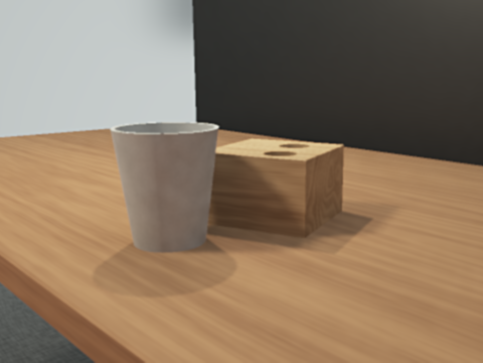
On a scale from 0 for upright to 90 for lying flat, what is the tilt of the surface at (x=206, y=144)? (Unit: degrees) 8 degrees
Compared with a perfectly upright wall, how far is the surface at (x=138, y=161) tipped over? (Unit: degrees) 8 degrees
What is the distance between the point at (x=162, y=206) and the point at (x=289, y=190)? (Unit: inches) 4.4 inches
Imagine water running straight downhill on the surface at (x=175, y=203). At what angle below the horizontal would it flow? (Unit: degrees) 82 degrees
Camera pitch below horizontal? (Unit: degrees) 12 degrees
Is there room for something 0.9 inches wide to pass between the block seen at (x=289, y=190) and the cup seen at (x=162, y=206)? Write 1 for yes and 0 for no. 0
